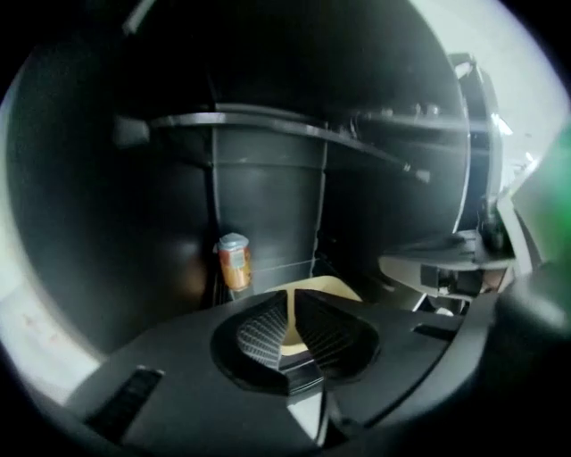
1. Judging by the image, how wide do you think the orange can is? In meters, please. Leave out the unit.
0.059
2. please estimate depth for the orange can
In meters, please. Leave out the unit.
0.242
